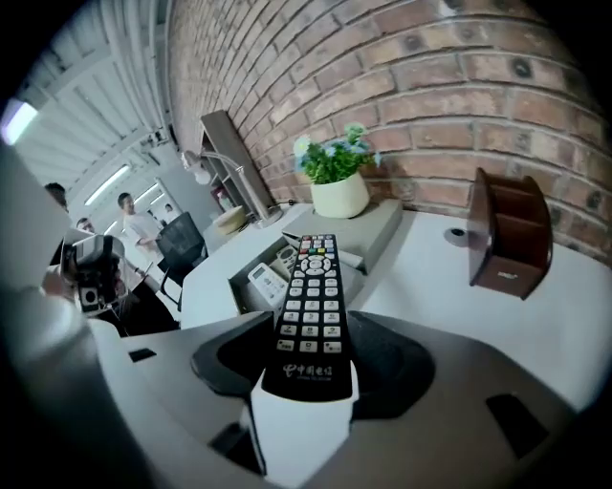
From the lens, the container at (235,276) is about thirty-two centimetres away.
The real-world distance between the black remote at (311,296) and the container at (235,276) is approximately twenty-seven centimetres.
Weighing the surface at (371,341) against the black remote at (311,296) for camera distance, the nearer is the surface at (371,341).
The distance from the surface at (353,112) to the surface at (355,246) is thirty centimetres.
The range from the camera to the surface at (226,240) is seventy-one centimetres.
